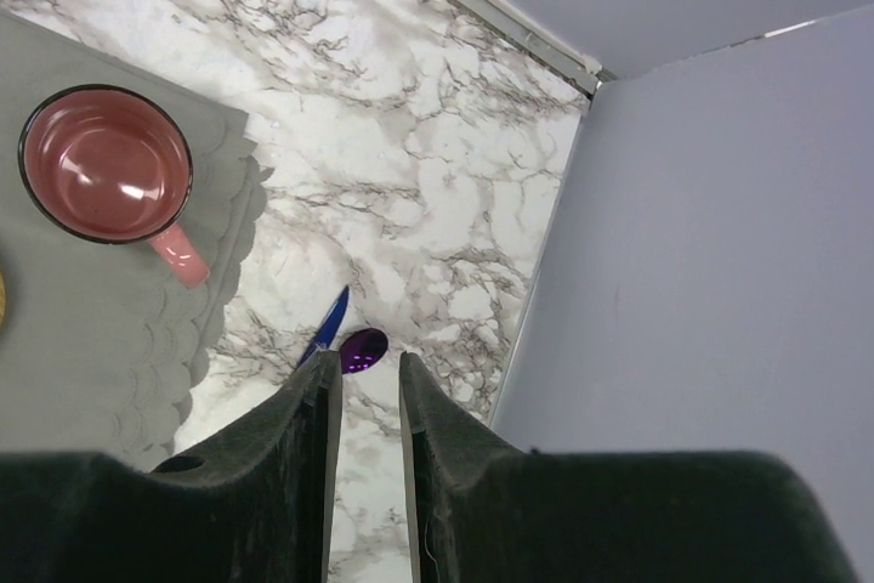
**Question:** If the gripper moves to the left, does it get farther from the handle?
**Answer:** No

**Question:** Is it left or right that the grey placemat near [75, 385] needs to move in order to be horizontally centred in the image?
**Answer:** Right

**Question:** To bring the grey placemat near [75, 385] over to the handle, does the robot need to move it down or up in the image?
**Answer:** Up

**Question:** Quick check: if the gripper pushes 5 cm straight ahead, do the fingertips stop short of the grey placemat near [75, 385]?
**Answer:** Yes

